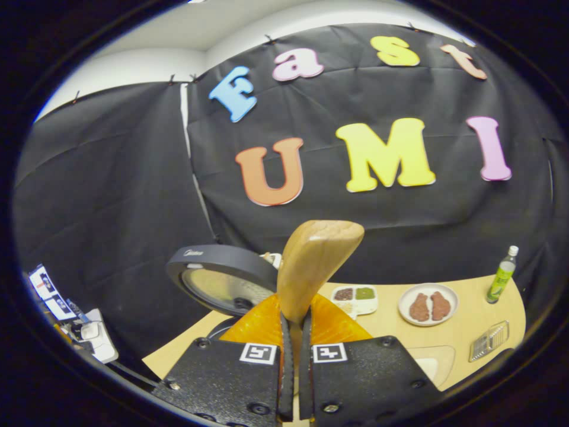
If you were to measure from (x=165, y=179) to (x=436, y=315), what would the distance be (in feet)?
3.896

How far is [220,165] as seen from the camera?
2.868 ft

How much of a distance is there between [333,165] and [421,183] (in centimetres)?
36.2

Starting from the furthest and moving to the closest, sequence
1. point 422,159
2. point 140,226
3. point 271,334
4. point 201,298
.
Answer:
point 140,226
point 422,159
point 201,298
point 271,334

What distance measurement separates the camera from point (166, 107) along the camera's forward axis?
59.9cm

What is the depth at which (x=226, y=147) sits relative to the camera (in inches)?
33.05

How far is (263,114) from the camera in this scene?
29.08 inches

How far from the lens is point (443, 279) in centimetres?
59.3

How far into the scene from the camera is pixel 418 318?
37.3 centimetres

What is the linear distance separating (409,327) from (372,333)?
0.390ft

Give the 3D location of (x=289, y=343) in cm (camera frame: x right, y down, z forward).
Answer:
(0.2, 7.3, 7.3)

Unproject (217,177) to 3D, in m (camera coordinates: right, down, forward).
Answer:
(-0.335, -0.202, 0.892)

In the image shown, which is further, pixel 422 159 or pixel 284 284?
pixel 422 159

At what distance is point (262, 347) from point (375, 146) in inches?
30.07

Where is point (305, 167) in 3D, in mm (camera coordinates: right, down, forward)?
(85, -213, 755)

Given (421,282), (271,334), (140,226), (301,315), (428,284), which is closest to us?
(271,334)

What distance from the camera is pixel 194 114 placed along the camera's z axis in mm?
818

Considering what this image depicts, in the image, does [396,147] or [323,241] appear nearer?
[323,241]

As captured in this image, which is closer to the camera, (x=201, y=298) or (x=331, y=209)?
(x=201, y=298)

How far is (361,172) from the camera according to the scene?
682mm

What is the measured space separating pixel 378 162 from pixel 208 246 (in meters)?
0.668

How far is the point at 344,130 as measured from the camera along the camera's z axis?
0.660m

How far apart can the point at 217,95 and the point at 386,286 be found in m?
1.252
